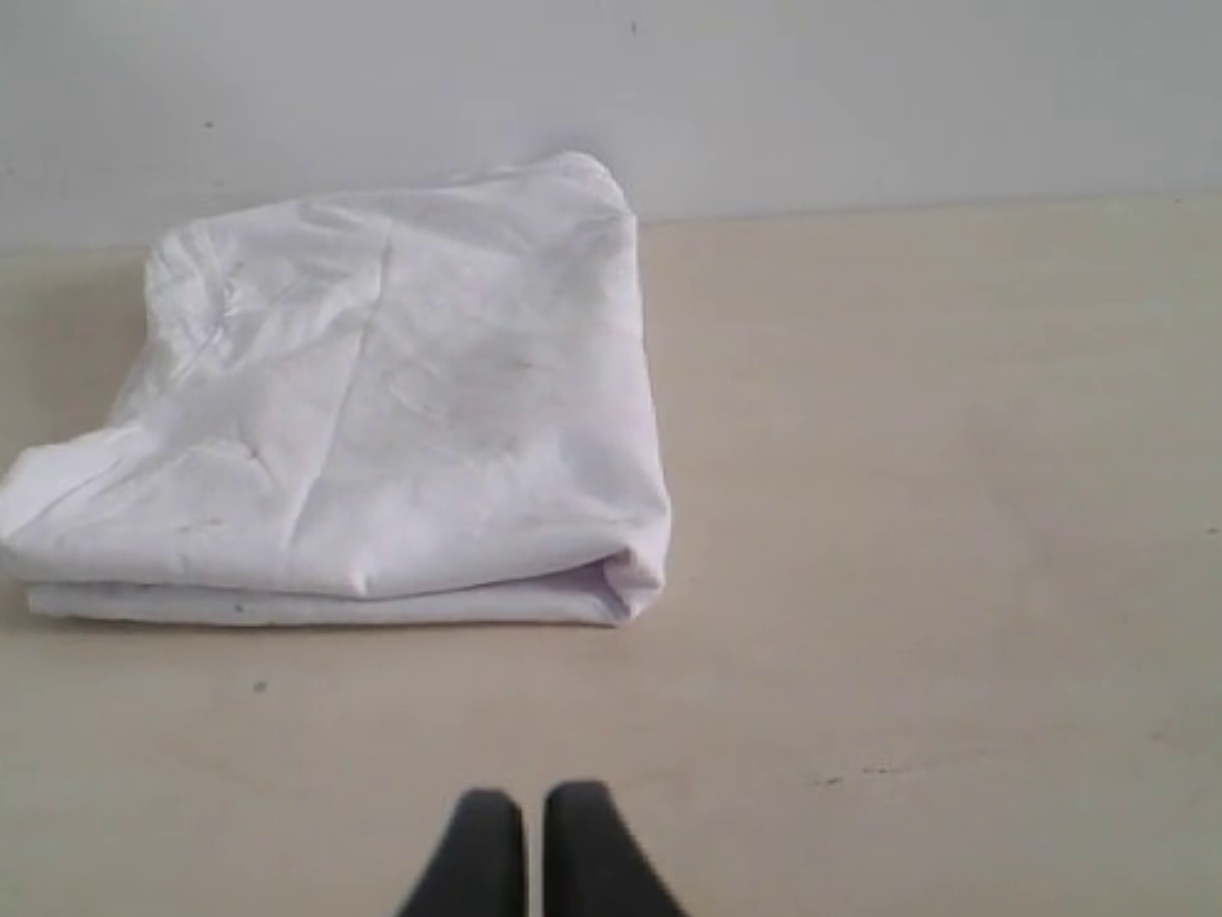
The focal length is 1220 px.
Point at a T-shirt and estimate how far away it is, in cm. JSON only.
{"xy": [351, 411], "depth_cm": 47.0}
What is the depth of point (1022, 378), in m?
0.50
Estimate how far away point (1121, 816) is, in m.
0.32
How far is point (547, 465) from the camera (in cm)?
42.7
